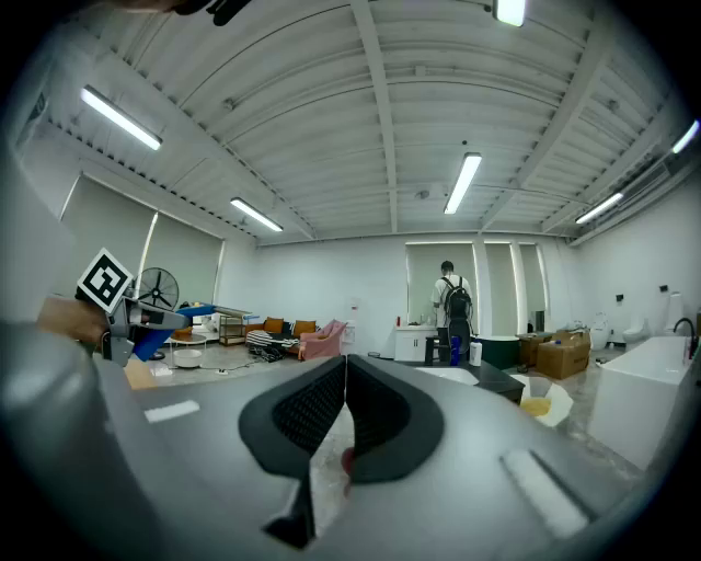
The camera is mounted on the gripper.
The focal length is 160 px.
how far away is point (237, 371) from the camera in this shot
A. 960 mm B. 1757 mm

B. 1757 mm

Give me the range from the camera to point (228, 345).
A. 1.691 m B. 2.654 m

B. 2.654 m

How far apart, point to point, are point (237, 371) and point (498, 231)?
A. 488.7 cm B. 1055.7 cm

A. 488.7 cm

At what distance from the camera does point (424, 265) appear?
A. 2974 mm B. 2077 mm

A. 2974 mm

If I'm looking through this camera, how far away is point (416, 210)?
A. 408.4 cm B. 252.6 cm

B. 252.6 cm

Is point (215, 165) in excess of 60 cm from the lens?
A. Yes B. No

A. Yes

